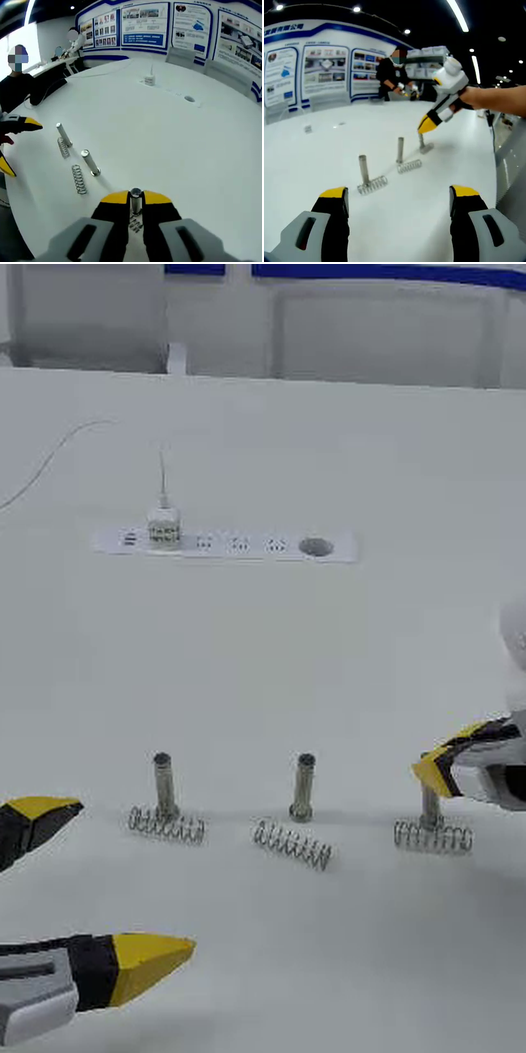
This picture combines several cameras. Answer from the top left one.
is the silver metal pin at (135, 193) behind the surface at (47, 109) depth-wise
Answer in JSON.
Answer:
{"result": false}
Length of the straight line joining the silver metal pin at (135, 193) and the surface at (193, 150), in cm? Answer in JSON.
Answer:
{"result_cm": 16.2}
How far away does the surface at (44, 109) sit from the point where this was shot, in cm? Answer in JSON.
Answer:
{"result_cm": 35.0}
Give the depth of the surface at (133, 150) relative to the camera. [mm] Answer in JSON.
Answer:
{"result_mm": 219}
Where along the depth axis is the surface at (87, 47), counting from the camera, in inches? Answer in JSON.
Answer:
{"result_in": 118.0}
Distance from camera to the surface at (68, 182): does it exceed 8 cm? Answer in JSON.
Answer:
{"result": true}
